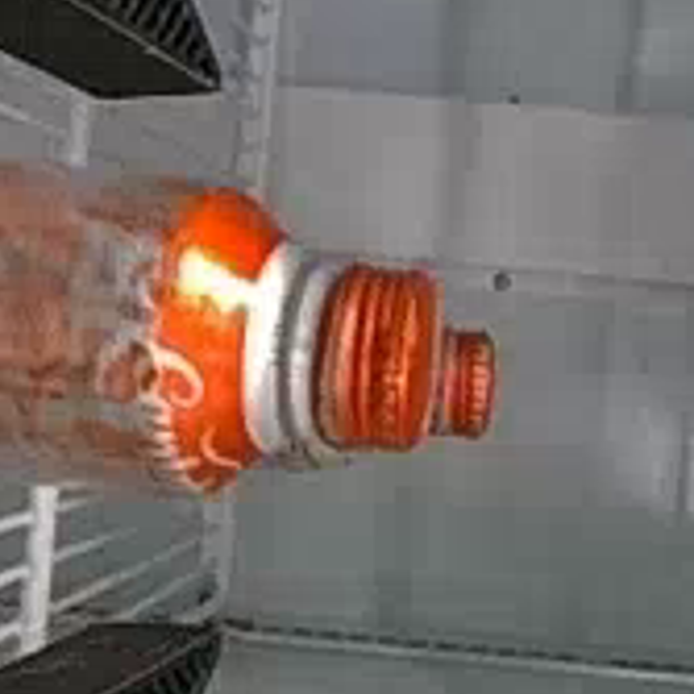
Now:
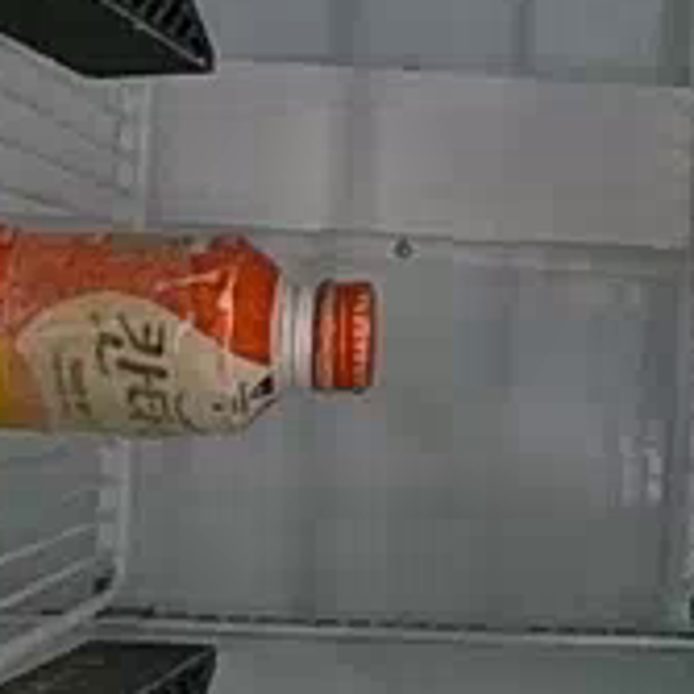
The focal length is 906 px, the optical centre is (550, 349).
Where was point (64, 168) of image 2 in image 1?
hidden
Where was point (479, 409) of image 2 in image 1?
[570, 441]
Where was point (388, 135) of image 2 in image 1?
[493, 169]
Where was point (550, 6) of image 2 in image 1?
[656, 44]
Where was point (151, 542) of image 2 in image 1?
[248, 555]
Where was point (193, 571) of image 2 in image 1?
[286, 585]
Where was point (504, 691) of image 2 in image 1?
out of view
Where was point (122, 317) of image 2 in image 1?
hidden
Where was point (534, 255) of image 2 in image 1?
[630, 292]
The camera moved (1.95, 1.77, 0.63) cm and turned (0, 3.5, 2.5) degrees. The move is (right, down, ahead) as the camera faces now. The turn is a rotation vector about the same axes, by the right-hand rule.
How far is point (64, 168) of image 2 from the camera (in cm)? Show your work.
Match in image 1: hidden, so can't triangulate
Depth ≈ 42.1 cm
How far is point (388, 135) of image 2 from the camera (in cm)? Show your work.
Match in image 1: (493, 169)
Lens distortion: small
With the camera's turn undone = (493, 169) rotated by (0, -3.5, -2.5) degrees = (429, 172)
Shift in x = 429 - 388 = 41 px
Pixels from centre = 429 - 550 = -121 px
Depth = (focal length · move right - pixels from centre · move ahead) / shift = (906 · 1.95 - (-121) · 0.63) / 41 = (1766.7 - (-76.23)) / 41 = 1842.93 / 41 = 44.9 cm
